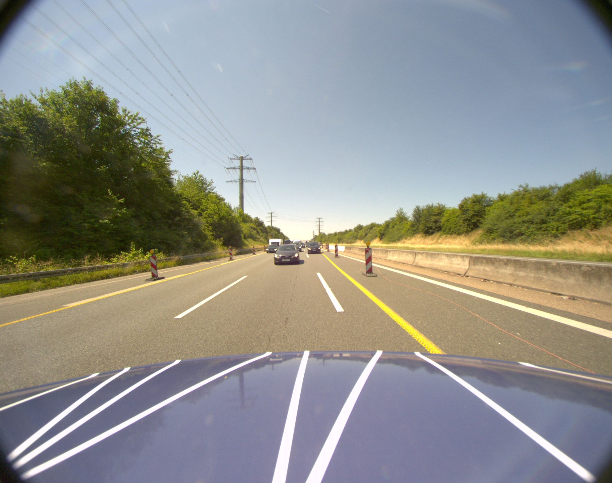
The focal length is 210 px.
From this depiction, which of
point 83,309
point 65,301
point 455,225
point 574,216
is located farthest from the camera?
point 455,225

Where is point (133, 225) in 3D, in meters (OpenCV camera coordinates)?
(-15.96, -1.69, 19.75)

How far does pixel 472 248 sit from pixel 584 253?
12.9 metres

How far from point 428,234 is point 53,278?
191 feet

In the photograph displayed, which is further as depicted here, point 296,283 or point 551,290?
point 296,283

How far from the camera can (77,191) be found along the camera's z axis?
17129mm

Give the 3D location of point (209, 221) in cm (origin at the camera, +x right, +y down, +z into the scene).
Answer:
(-1552, -348, 3402)

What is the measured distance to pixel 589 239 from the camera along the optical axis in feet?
69.3

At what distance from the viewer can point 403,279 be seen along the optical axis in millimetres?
8680

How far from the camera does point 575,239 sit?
73.5ft

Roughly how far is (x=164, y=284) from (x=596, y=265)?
2640 centimetres

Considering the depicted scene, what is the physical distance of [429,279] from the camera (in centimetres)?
848

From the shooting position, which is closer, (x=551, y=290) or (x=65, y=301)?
(x=551, y=290)

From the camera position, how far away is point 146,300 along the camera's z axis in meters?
6.92

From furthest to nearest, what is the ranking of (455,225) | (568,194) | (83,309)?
(455,225) → (568,194) → (83,309)

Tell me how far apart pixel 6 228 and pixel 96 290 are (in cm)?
1027

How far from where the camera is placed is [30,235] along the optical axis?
14305 mm

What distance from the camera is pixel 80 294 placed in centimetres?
823

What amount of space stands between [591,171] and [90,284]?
184ft

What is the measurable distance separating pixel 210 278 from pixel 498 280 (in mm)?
11908

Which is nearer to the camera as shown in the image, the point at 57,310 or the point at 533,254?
the point at 57,310

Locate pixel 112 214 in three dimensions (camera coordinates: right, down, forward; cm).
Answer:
(-1464, -223, 1616)

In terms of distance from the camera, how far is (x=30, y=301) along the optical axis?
745 centimetres
